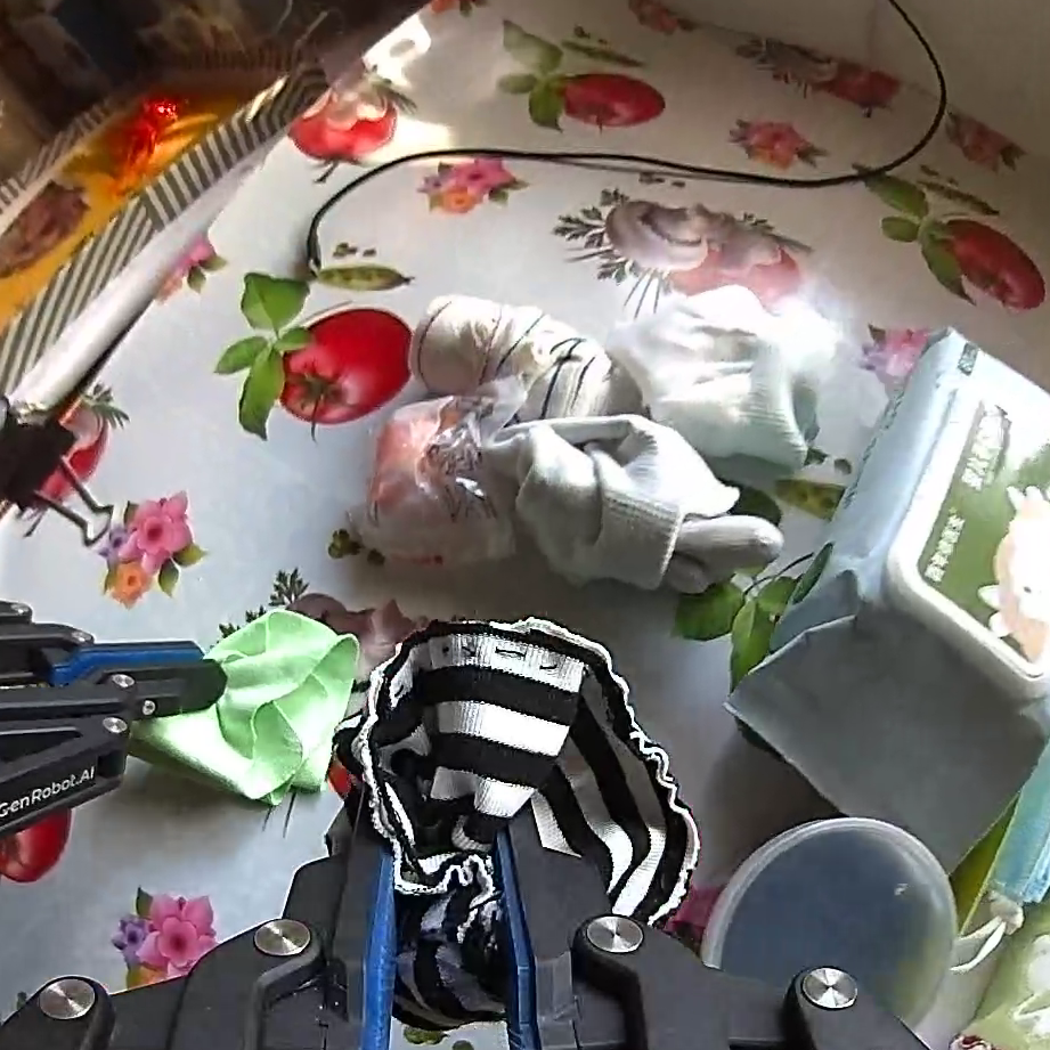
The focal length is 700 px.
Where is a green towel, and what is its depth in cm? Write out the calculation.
Position in the image: (257, 741)
Endpoints: (216, 783), (285, 610)
Apparent size = √((285 − 216)² + (783 − 610)²) = 186 px
Real size ≈ 6.6 cm
Depth = focal length × real size ÷ apparent size = 700 × 6.6 ÷ 186 = 24.8 cm
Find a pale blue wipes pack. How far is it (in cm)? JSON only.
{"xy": [916, 680], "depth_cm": 16.1}
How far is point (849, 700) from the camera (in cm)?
17.6
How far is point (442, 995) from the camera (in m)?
0.100
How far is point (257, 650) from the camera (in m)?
0.244
